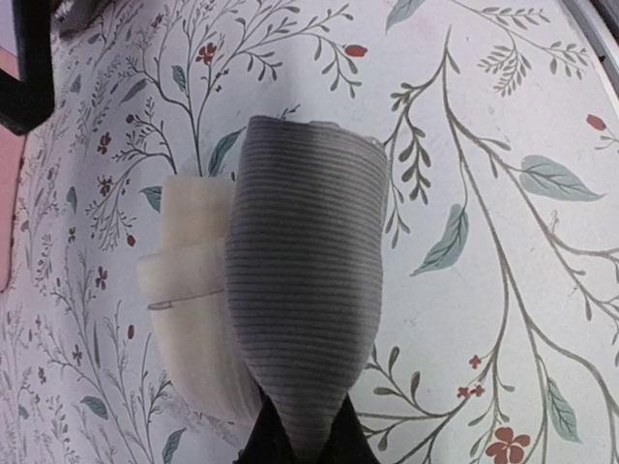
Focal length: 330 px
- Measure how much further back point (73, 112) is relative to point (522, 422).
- 0.150 meters
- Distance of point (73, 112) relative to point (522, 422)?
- 0.359 meters
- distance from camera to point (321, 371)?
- 0.066 meters
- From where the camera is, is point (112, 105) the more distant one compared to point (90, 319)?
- yes
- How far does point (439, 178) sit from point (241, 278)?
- 0.076 meters
